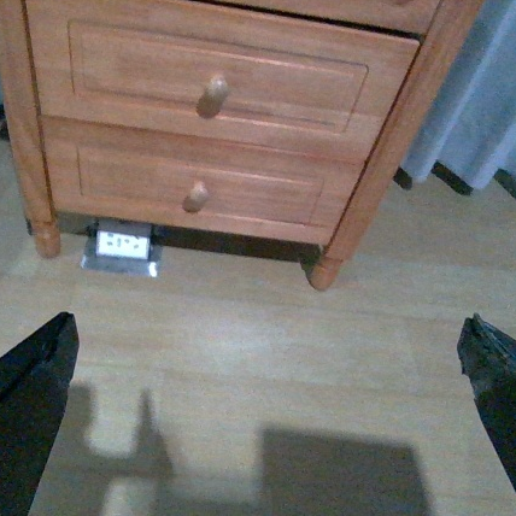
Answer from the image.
Q: How far into the scene is the drawer at (140, 60), counting from the camera? [centimeters] Round it. Leave out the unit.
A: 45
Q: Operator check: the drawer at (140, 60) left or right of TCP?
A: left
